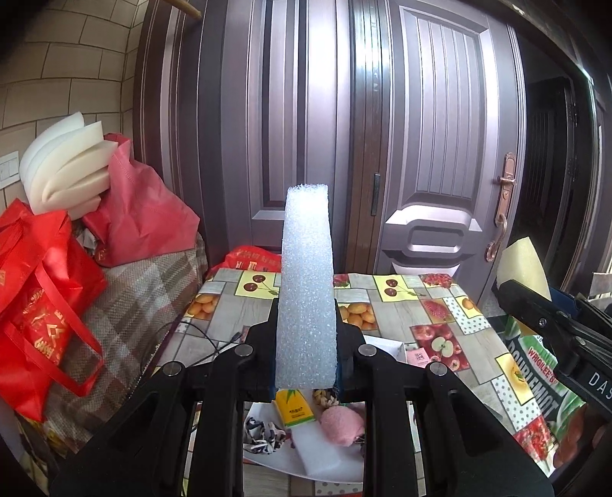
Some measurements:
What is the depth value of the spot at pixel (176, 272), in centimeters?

59.4 cm

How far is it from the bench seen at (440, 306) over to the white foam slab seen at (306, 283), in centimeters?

67.2 cm

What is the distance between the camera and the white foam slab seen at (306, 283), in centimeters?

8.5 cm

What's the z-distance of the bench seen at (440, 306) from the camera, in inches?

23.6 in

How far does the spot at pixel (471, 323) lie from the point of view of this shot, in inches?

20.5 in

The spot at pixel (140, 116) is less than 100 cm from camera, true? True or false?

true

